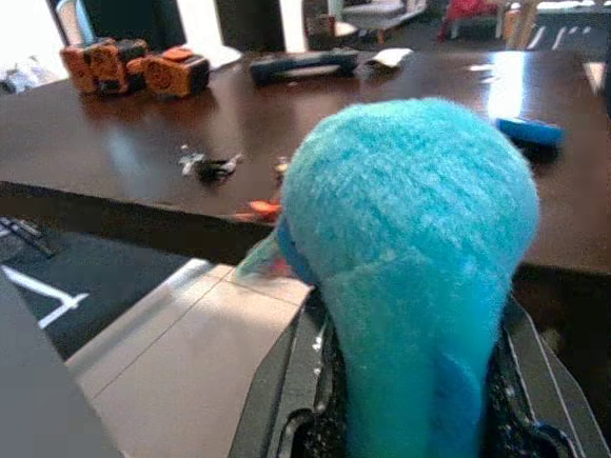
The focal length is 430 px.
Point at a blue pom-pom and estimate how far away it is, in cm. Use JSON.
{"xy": [406, 256], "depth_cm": 7.0}
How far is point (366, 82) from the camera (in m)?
0.80
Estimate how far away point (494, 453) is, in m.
0.07
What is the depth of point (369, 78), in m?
0.82
